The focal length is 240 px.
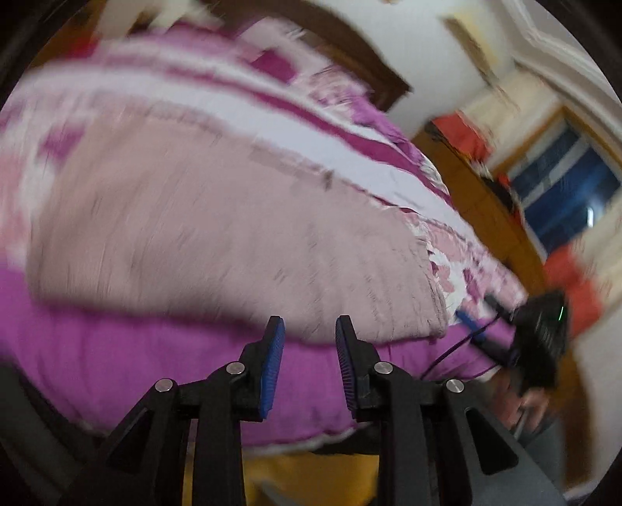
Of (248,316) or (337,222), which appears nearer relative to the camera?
(248,316)

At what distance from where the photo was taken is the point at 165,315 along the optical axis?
137mm

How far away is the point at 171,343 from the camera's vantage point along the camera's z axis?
133 millimetres

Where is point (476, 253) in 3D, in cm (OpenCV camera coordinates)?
(55.5, -2.8, 66.2)

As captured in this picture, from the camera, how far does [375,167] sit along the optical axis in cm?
59.6

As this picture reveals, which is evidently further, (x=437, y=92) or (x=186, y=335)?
(x=437, y=92)

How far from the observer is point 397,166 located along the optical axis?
2.154 ft

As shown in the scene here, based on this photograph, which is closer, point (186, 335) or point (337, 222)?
point (186, 335)

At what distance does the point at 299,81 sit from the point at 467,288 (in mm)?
974

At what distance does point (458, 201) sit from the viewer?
1.712 metres

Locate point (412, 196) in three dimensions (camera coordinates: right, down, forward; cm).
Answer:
(26.6, -17.1, 56.9)

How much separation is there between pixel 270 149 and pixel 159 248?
0.826 feet

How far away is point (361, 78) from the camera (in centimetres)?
158.3

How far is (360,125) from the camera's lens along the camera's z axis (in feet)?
2.647

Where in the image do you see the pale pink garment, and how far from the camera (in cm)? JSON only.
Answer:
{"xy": [218, 234], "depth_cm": 19.2}

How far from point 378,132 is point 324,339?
0.882m

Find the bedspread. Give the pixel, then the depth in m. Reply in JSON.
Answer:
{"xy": [128, 366], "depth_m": 0.111}

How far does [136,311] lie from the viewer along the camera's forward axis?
124 millimetres

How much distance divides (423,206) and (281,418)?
578 millimetres
